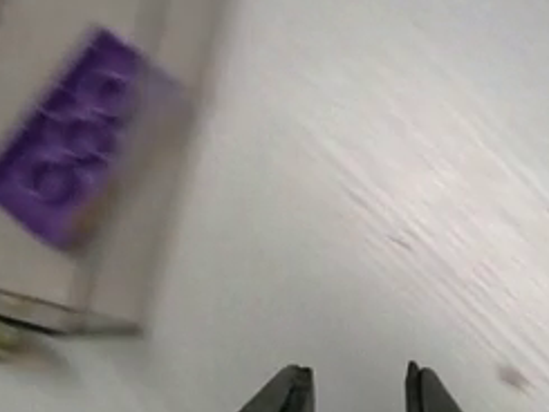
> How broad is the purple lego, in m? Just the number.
0.030
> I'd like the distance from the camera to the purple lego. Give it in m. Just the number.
0.267
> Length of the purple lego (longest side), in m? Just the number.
0.062
